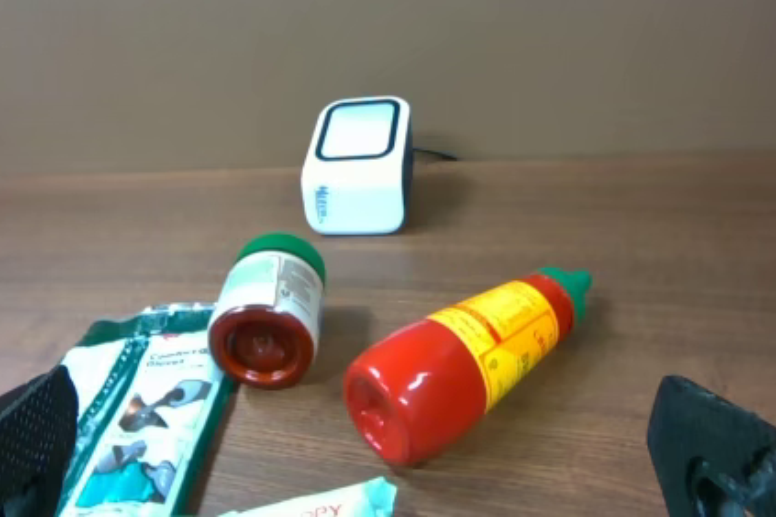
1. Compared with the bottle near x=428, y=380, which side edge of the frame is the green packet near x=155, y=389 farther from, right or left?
right
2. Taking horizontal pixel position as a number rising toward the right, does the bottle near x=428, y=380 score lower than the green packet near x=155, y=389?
no
